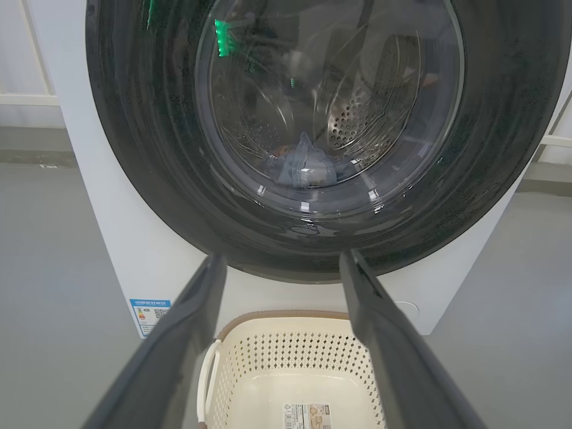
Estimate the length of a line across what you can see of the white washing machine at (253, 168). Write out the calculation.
Actual size ~ 51.8 cm
Endpoints: (80, 168), (524, 168)
Size in pixels = 524 - 80 = 444 px
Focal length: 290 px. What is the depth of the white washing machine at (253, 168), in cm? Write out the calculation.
Depth = focal length * actual size / size in pixels = 290 * 51.8 / 444 = 33.8 cm
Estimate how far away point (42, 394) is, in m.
0.451
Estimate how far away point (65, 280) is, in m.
0.629
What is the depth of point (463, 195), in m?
0.348
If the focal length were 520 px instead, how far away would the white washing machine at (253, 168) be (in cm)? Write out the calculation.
Depth = focal length * actual size / size in pixels = 520 * 51.8 / 444 = 60.7 cm
